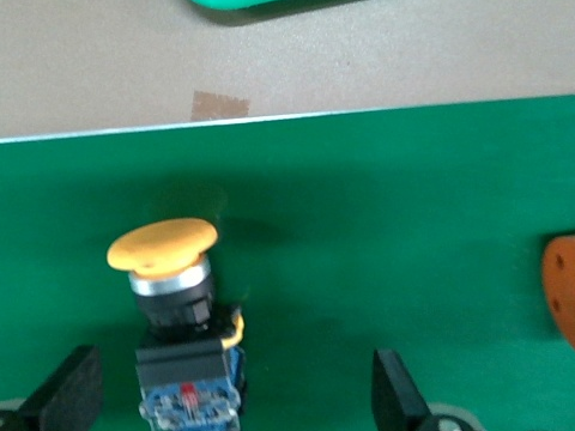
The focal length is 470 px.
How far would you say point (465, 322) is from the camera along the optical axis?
18.8 cm

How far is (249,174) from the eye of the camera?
17.5 centimetres

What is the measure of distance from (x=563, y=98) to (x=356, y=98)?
0.096m

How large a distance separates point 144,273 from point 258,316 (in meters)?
0.053

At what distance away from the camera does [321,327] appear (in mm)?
188

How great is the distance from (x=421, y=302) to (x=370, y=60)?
0.123 m

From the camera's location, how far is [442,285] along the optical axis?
0.185 m

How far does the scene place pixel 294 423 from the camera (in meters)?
0.196

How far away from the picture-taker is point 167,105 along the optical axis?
0.784ft

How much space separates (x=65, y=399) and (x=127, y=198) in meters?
0.076

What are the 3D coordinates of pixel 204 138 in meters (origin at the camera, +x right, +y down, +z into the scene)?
(-0.031, -0.029, 0.172)

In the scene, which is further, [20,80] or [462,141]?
[20,80]

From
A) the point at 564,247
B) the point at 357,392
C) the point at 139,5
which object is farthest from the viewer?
the point at 139,5

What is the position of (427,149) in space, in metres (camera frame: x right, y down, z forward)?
(0.052, -0.025, 0.174)

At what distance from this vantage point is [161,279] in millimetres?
154

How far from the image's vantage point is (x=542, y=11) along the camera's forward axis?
229mm

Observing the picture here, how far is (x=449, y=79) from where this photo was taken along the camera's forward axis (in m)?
0.236

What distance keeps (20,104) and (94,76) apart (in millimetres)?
43

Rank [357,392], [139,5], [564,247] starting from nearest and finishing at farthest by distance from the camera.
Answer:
[564,247]
[357,392]
[139,5]

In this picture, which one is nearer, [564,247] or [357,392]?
[564,247]

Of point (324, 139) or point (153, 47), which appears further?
point (153, 47)

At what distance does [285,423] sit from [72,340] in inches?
3.71

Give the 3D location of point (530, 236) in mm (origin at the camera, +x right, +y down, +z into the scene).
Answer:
(93, 8, 181)
